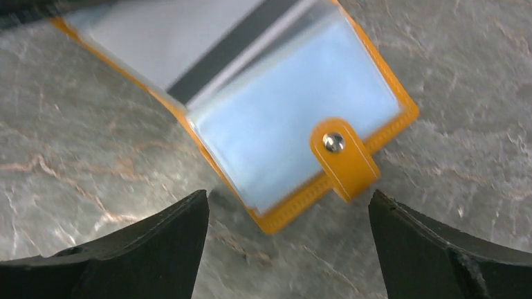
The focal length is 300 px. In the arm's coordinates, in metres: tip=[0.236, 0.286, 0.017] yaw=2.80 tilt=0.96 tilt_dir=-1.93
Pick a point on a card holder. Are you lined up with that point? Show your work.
Card holder: pixel (290, 127)
Where the gripper would land if it went straight down: (288, 195)
Gap right in the picture ≈ 0.000 m
Gap up in the picture ≈ 0.033 m
Picture right, in the arm's axes = (cos(yaw), sin(yaw)) = (cos(2.80), sin(2.80)) = (-0.942, 0.335)
Picture up, in the arm's axes = (-sin(yaw), cos(yaw)) = (-0.335, -0.942)
Move = gap right · picture right + gap up · picture up = 0.000 · (-0.942, 0.335) + 0.033 · (-0.335, -0.942) = (-0.011, -0.031) m
Target = tip + move = (0.236, 0.286) + (-0.011, -0.031) = (0.225, 0.255) m
Distance to move = √((-0.011)² + (-0.031)²) = 0.033 m
Lined up (within 0.02 m)? 0.033 ≥ 0.02, so no
